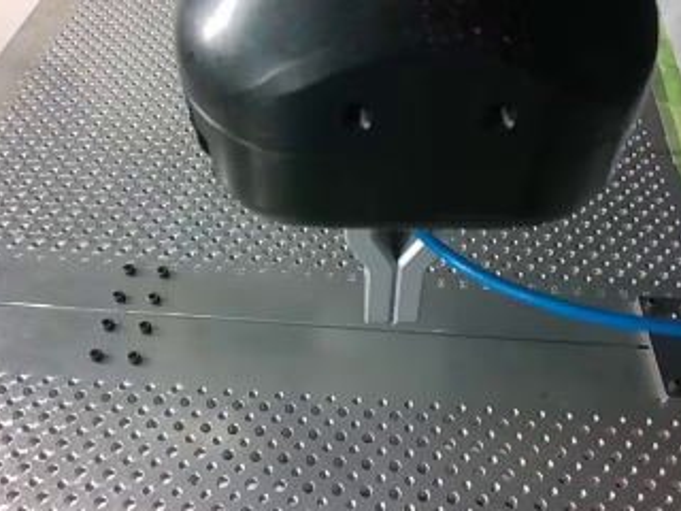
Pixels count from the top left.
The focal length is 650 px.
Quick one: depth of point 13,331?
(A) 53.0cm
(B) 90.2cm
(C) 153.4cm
A
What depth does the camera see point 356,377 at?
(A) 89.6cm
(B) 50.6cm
B
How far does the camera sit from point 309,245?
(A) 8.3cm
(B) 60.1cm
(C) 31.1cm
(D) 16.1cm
B
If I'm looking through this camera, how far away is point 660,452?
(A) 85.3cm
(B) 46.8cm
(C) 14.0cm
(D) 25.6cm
B
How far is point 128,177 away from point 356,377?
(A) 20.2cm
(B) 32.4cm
B
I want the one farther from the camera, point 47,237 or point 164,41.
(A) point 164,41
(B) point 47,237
A
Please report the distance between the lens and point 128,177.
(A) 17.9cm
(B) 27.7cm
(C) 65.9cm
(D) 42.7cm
C
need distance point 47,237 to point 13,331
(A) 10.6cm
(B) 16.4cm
A
